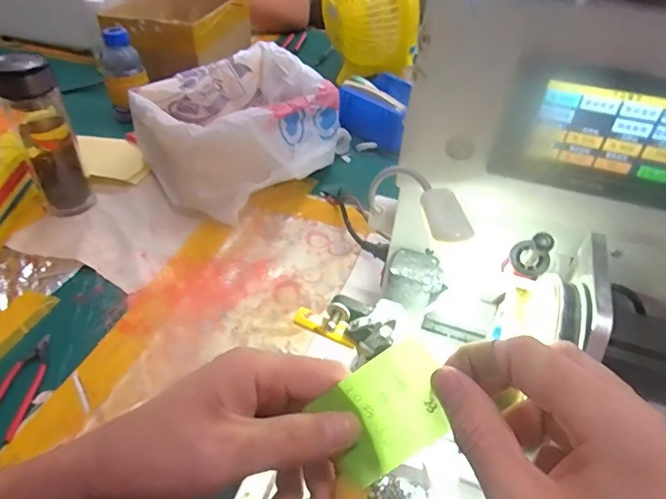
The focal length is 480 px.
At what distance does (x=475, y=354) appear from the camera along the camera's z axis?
22.0 cm

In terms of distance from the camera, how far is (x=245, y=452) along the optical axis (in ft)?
0.70

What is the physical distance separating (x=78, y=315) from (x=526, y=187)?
466 millimetres

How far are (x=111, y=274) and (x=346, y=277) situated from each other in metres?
0.29

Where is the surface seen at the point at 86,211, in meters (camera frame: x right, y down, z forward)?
(-0.356, -0.055, 0.675)

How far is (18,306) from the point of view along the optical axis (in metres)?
0.53

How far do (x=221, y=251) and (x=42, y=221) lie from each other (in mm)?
270

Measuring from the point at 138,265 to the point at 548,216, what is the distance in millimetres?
457

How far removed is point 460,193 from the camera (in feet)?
1.21

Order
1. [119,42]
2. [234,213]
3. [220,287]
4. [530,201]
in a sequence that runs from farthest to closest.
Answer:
[119,42], [234,213], [220,287], [530,201]

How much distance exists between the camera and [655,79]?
28.8 centimetres

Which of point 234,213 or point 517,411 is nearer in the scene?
point 517,411

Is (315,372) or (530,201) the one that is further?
(530,201)

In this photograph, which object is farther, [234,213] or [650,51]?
[234,213]

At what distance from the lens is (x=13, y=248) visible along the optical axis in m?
0.60

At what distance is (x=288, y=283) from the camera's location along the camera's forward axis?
0.57m

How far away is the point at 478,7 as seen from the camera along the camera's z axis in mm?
300

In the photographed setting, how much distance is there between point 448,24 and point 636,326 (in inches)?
11.02

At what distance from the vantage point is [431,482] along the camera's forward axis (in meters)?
0.39

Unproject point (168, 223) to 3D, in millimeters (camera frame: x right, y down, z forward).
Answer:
(-232, -36, 663)

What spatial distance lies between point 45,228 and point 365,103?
521 mm

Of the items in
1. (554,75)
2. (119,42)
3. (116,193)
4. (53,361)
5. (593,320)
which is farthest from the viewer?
(119,42)

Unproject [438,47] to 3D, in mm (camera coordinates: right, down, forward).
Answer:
(70, -133, 321)
